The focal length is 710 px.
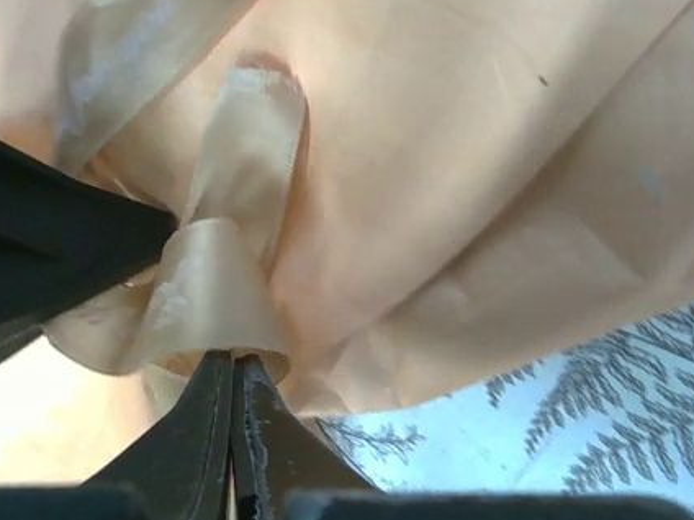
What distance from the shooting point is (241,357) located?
134mm

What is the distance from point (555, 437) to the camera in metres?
0.163

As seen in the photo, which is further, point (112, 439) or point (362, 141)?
point (112, 439)

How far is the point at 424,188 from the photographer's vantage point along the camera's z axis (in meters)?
0.160

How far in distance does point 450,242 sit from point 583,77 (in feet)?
0.136

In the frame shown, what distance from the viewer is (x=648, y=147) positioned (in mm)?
141

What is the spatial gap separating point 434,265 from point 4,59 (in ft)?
0.485

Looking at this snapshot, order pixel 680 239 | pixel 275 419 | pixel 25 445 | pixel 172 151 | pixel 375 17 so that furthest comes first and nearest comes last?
pixel 25 445
pixel 172 151
pixel 375 17
pixel 680 239
pixel 275 419

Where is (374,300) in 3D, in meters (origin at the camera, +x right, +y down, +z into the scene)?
(0.006, 0.009, 0.169)

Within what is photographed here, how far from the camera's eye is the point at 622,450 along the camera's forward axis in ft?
0.511

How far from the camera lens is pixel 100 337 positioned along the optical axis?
167 millimetres

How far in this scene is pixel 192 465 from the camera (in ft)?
0.266

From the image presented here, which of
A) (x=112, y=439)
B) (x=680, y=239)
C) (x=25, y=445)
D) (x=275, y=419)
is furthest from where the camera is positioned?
(x=25, y=445)

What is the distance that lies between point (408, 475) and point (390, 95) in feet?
0.312

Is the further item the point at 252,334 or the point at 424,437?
the point at 424,437

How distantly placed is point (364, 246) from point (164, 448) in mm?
90

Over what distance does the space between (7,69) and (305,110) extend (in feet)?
0.334

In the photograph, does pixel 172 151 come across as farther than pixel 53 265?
Yes

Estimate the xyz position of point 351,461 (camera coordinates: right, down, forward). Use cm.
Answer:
(0.1, 5.5, 19.5)

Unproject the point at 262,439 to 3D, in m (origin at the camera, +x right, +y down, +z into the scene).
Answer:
(-0.011, 0.024, 0.092)

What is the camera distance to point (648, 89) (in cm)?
14.0

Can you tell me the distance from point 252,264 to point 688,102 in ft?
0.297

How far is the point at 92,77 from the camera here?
0.575 ft
